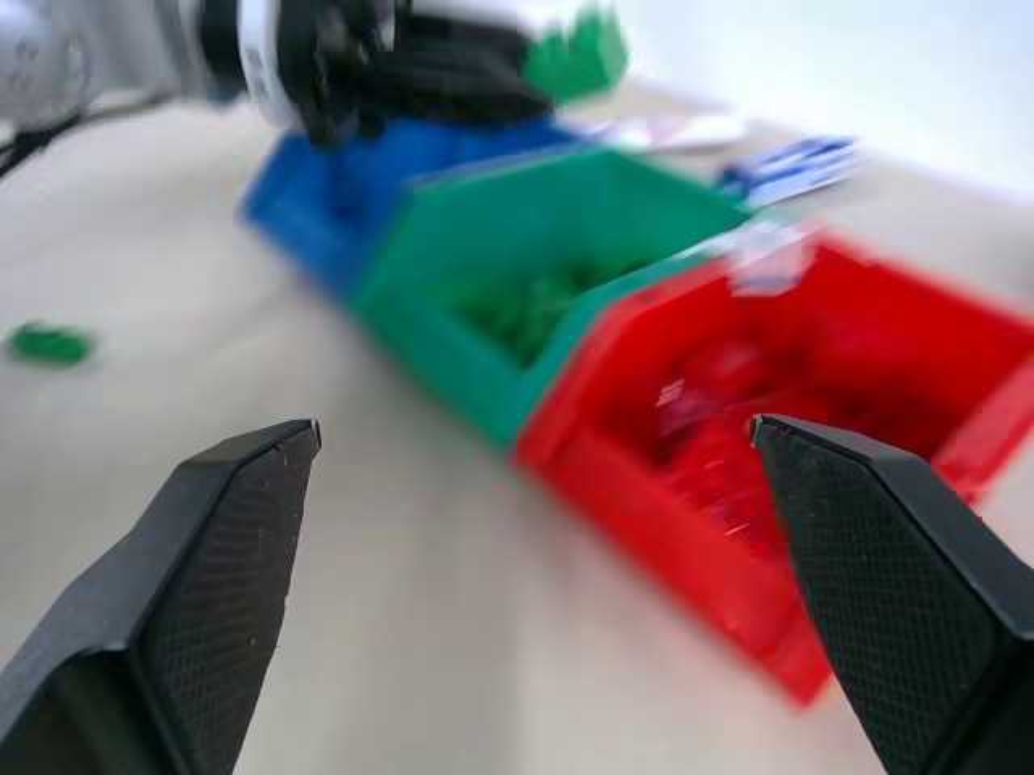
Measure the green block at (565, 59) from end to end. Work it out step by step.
Physical size ≈ 3.8 cm
Edge pixels: (523, 73), (624, 42)
Size in pixels = √((624 - 523)² + (73 - 42)²) = 106 px
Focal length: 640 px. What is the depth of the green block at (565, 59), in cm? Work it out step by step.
Depth = focal length × physical size / size in pixels = 640 × 3.8 / 106 = 22.9 cm
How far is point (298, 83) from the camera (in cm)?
23.8
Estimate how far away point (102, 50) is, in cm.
24.4
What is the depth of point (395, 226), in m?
0.286
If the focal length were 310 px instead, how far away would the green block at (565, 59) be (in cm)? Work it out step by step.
Depth = focal length × physical size / size in pixels = 310 × 3.8 / 106 = 11.1 cm
